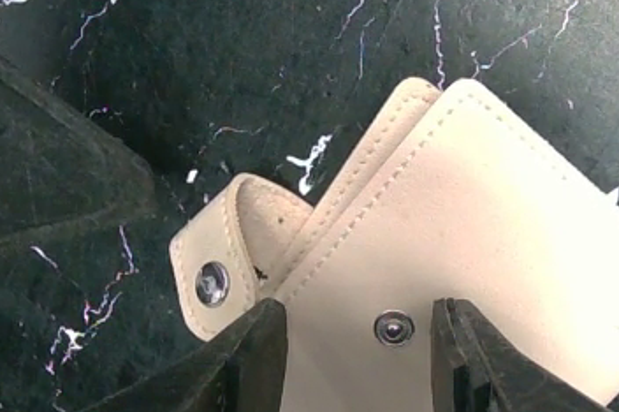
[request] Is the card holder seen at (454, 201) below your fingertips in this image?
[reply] no
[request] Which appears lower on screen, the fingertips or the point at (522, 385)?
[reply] the point at (522, 385)
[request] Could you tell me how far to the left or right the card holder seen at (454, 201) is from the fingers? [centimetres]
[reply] right by 2.1 centimeters
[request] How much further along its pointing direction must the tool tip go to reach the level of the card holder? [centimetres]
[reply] about 1.7 centimeters
